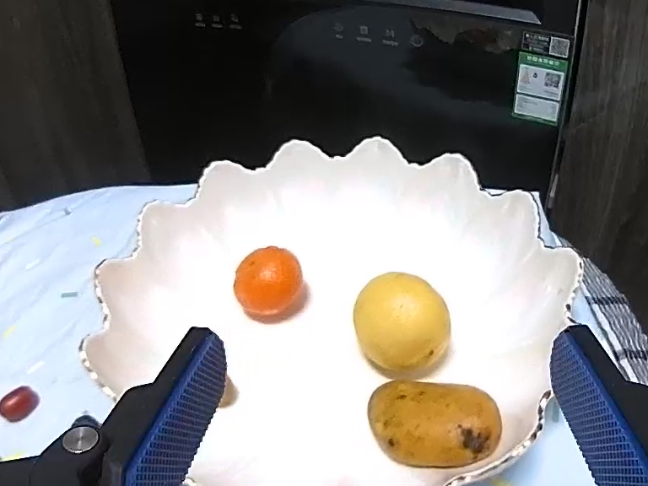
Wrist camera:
Q: Suppose the robot picks up the yellow-green fruit at (x=401, y=317), then the orange at (x=269, y=279). Which way does its hand move between the picks, right or left?
A: left
Q: If the orange at (x=269, y=279) is struck on the side facing away from the yellow-green fruit at (x=401, y=317), which way does it get knocked from the camera's view, right or left?
A: right
